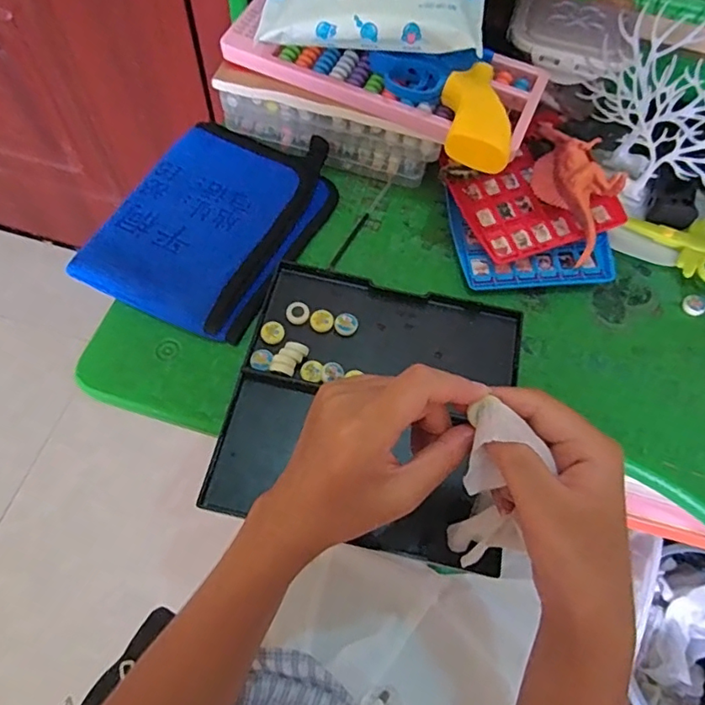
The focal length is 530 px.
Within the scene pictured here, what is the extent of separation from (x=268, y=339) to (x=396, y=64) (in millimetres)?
239

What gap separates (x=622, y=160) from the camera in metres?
0.49

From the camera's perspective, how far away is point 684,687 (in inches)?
26.33

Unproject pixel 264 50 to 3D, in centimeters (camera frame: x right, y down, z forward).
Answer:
(-7.3, -25.0, 44.0)

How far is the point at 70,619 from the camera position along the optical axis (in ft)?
3.01

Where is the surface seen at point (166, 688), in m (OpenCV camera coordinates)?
(-0.103, 0.186, 0.294)

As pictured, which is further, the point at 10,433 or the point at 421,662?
the point at 10,433

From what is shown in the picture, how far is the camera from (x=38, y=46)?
30.57 inches

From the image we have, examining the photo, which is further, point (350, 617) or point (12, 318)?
point (12, 318)

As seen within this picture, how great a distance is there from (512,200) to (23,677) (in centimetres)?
104.0

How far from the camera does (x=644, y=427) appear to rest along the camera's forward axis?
39.7 cm

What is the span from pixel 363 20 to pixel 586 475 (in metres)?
0.34

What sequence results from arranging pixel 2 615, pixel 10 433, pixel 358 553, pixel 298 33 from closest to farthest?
1. pixel 298 33
2. pixel 358 553
3. pixel 2 615
4. pixel 10 433

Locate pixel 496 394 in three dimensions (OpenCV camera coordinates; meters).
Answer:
(0.070, 0.020, 0.258)

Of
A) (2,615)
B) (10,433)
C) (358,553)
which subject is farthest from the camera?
(10,433)

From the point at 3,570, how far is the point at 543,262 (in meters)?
1.00

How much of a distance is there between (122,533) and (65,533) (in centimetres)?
9.2

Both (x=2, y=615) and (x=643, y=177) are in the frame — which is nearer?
(x=643, y=177)

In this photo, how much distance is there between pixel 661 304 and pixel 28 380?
1138mm

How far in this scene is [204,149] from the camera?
1.589 feet

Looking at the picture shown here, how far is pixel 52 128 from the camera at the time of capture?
0.92 meters

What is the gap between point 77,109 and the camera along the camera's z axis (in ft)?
2.82

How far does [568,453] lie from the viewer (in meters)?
0.25
